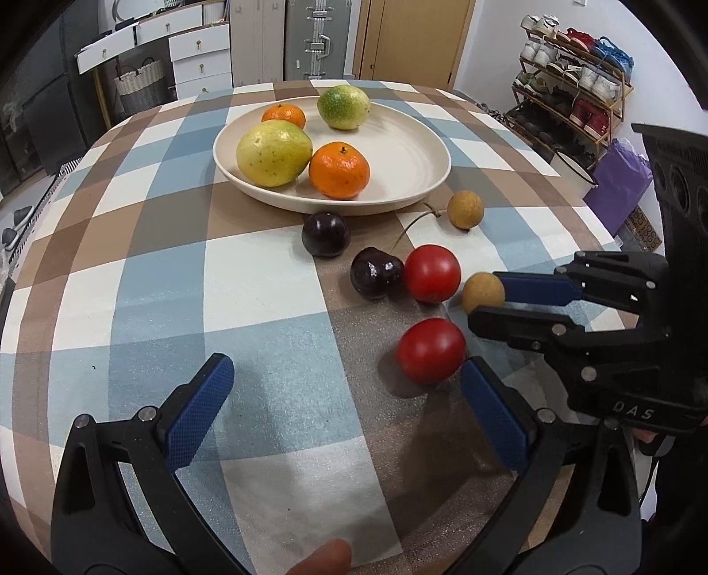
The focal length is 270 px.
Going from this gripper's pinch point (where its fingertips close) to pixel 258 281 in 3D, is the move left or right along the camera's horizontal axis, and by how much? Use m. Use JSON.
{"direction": "left", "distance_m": 0.055}

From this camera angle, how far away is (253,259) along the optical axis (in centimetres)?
17.4

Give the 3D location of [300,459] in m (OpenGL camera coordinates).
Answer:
(-0.022, -0.088, -0.109)

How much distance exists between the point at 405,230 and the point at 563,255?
18.0cm

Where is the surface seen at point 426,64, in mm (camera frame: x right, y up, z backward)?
(738, 1958, -1854)

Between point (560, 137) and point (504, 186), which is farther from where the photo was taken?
point (560, 137)

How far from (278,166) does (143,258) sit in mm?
124

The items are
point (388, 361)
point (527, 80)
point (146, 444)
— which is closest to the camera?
point (146, 444)

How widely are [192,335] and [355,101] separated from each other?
0.875 feet

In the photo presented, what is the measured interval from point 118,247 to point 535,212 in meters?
0.419

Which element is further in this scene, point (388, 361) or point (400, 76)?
point (400, 76)

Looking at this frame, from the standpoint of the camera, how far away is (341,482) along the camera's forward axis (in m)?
0.104

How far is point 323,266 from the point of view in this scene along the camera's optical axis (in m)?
0.176

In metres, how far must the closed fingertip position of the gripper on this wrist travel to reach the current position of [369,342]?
0.023

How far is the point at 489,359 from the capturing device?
0.469 feet

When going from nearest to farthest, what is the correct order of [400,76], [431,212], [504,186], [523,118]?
[431,212] < [504,186] < [523,118] < [400,76]

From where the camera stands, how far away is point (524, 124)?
1.311 metres

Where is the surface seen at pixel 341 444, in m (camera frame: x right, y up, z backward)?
(-0.002, -0.082, -0.115)

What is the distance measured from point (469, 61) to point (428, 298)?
288.3 cm

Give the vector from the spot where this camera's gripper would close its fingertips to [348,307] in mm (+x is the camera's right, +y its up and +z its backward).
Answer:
(1, 17, -30)

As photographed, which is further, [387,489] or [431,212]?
[431,212]

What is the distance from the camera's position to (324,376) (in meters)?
0.136

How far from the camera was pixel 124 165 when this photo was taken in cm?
23.6

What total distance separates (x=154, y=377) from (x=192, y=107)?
0.442 m

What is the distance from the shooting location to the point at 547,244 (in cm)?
22.1

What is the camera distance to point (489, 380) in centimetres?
8.6

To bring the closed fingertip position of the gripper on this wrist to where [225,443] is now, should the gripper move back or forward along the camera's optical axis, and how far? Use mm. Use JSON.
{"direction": "back", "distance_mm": 23}
